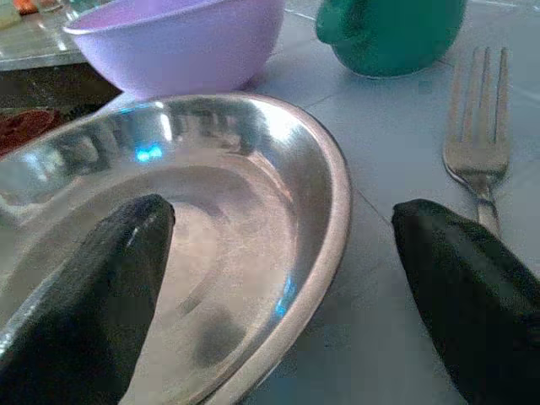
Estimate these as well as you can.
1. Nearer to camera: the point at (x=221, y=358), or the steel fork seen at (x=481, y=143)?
The point at (x=221, y=358)
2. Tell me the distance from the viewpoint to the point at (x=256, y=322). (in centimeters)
10.3 centimeters
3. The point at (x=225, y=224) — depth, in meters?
0.139 meters
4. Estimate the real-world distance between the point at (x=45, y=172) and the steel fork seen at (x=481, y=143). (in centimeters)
19.9 centimeters
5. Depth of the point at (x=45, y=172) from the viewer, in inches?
6.6 inches
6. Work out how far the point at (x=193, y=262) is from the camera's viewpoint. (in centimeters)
12.7 centimeters
